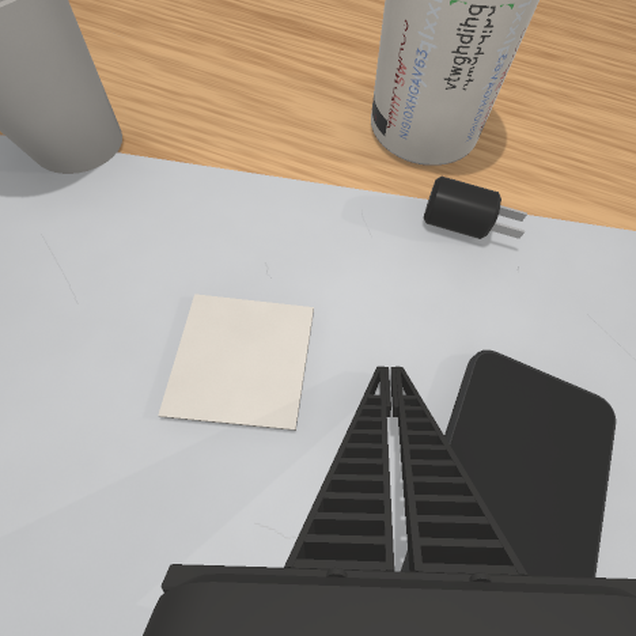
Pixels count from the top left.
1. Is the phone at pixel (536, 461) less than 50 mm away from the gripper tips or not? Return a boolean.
false
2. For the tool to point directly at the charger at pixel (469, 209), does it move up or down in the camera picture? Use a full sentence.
In the camera picture, the jaws need to travel toward the charger at pixel (469, 209) by going up.
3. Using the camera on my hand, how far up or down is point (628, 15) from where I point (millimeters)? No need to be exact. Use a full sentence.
Measured in the wrist cam image, point (628, 15)'s vertical distance from the end effector's aim line is 181 mm up.
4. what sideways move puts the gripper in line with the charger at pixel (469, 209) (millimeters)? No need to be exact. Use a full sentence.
Taken left-right from the claw, the charger at pixel (469, 209) is located 43 mm to the right.
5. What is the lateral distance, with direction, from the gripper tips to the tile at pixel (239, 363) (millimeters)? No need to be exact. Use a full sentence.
The sideways correction needed to align the end effector with the tile at pixel (239, 363) is 71 mm to the left.
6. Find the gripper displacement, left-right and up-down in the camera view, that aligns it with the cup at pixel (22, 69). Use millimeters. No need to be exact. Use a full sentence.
To point right at the cup at pixel (22, 69), I need to shift 162 mm to the left and 125 mm up.
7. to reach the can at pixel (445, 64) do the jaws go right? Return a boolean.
true
